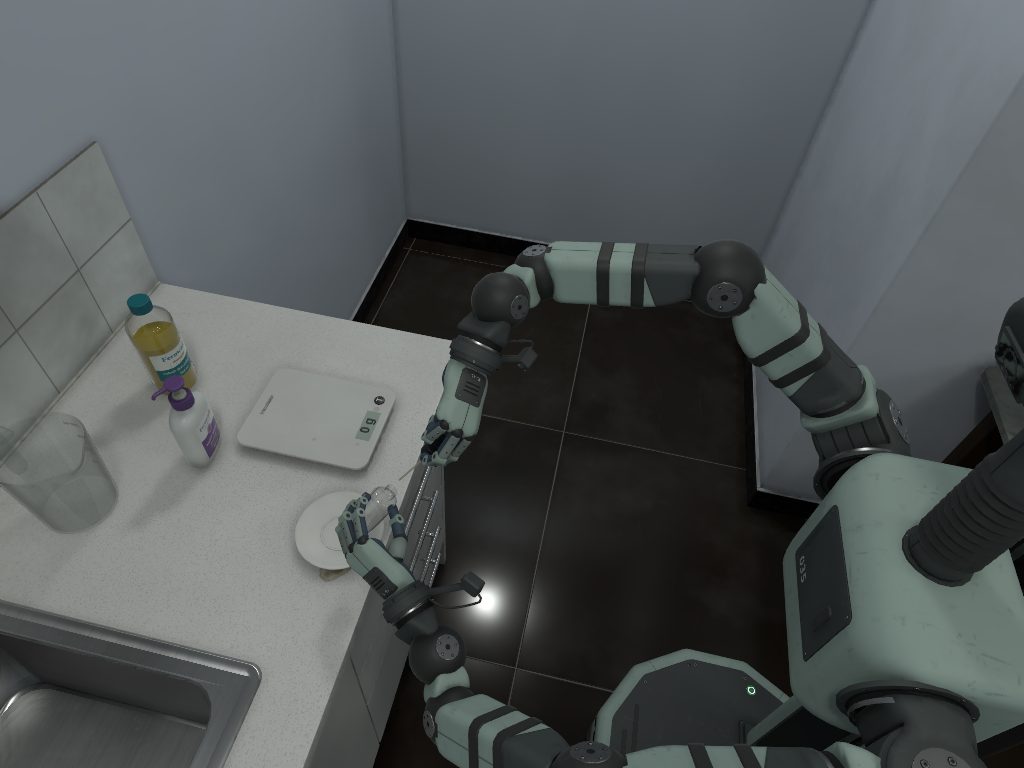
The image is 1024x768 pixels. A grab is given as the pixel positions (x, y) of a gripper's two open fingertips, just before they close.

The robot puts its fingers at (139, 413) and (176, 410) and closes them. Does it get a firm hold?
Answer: No

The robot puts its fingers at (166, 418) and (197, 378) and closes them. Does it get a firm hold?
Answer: Yes

